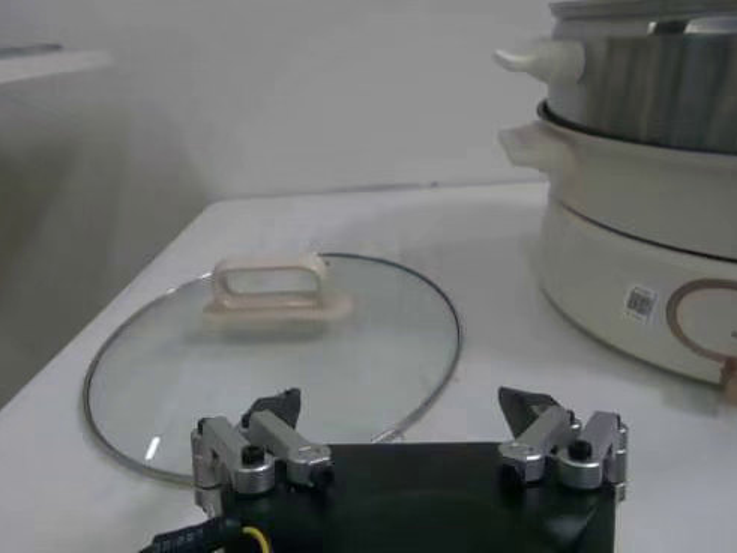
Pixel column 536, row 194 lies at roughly 0.64m from the camera.
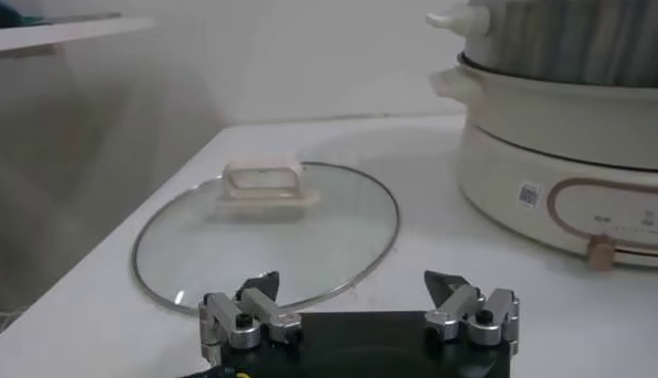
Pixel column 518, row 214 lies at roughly 0.32m from the camera.
